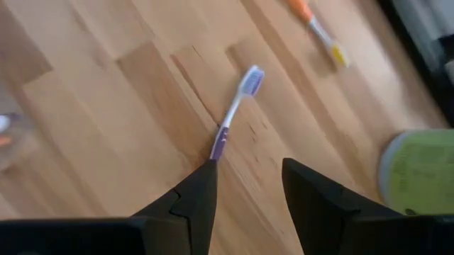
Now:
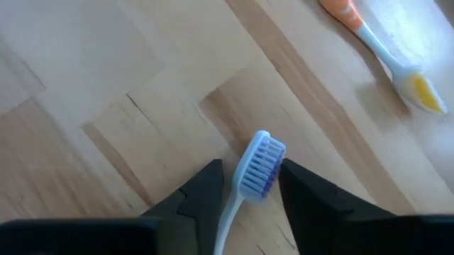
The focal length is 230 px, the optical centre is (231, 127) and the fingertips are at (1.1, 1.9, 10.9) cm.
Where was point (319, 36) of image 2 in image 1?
[288, 24]
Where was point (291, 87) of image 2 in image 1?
[272, 48]
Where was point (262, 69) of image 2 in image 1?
[259, 38]
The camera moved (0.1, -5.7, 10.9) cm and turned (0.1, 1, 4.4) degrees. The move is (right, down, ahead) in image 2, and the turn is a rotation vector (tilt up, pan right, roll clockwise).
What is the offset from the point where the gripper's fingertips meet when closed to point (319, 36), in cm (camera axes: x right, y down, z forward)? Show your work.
Match in image 1: (288, 24)
Lens distortion: small
With the camera's turn undone = (288, 24) rotated by (-0.1, -1, -4.4) degrees = (276, 21)
Parallax in x = 276 − 319 = -43 px
Pixels from centre = 276 − 231 = 45 px
Depth = (focal length × move right − pixels from centre × move ahead) ÷ parallax = (230 × 0.1 − 45 × 10.9) ÷ (-43) = (23 − 490.5) ÷ (-43) = -467.5 ÷ (-43) = 10.9 cm
Right of the camera = (x − centre x) × depth ÷ focal length = (319 − 231) × 10.9 ÷ 230 = 4.2 cm
Down from the camera = (y − centre y) × depth ÷ focal length = (36 − 127) × 10.9 ÷ 230 = -4.3 cm
From the fingertips = (right, down, depth) − fingertips = (4.2, -4.3, 10.9) − (1.1, 1.9, 10.9) = (3.1, -6.2, 0.0) cm
Is that point where the fingertips would close? no
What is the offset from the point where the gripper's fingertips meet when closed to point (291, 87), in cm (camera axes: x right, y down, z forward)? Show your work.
Match in image 1: (272, 48)
Lens distortion: small
With the camera's turn undone = (272, 48) rotated by (-0.1, -1, -4.4) degrees = (262, 46)
Parallax in y = 46 − 87 = -41 px
Pixels from centre = 46 − 127 = -81 px
Depth = (focal length × move down − pixels from centre × move ahead) ÷ parallax = (230 × (-5.7) − (-81) × 10.9) ÷ (-41) = (-1311 − (-882.9)) ÷ (-41) = -428.1 ÷ (-41) = 10.4 cm
Right of the camera = (x − centre x) × depth ÷ focal length = (291 − 231) × 10.4 ÷ 230 = 2.7 cm
Down from the camera = (y − centre y) × depth ÷ focal length = (87 − 127) × 10.4 ÷ 230 = -1.8 cm
From the fingertips = (right, down, depth) − fingertips = (2.7, -1.8, 10.4) − (1.1, 1.9, 10.9) = (1.6, -3.7, -0.5) cm
Is that point where the fingertips would close? no
